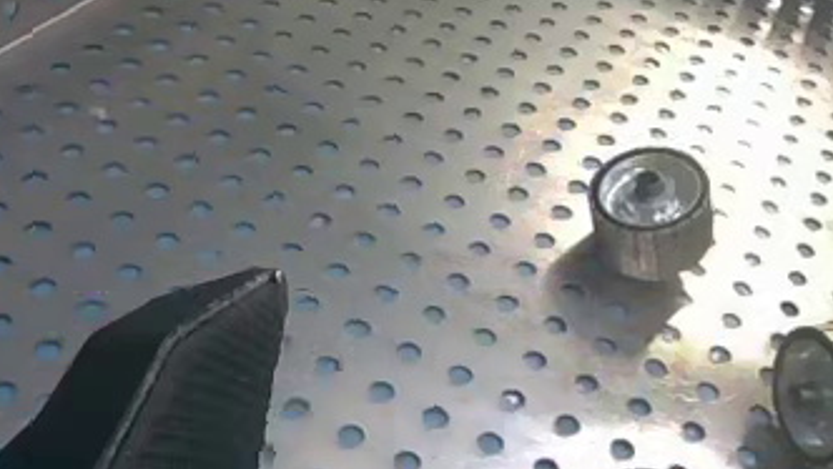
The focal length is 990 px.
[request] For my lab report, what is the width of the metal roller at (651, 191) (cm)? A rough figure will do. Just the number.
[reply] 3
